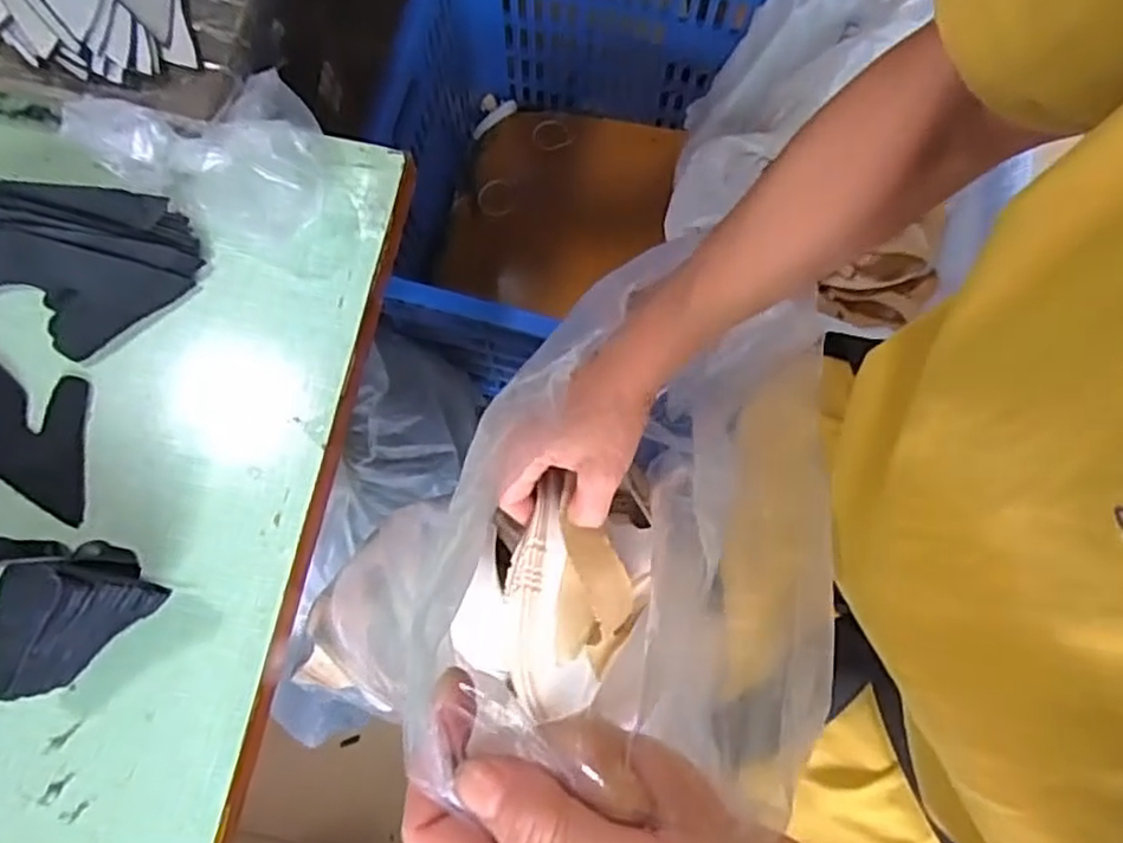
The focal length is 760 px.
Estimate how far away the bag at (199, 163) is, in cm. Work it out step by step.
Opposite edges: (63, 137), (324, 137)
Real size ~ 17.2 cm
Size in pixels = 324 - 63 = 261 px
Depth = focal length * real size / size in pixels = 760 * 17.2 / 261 = 50.1 cm
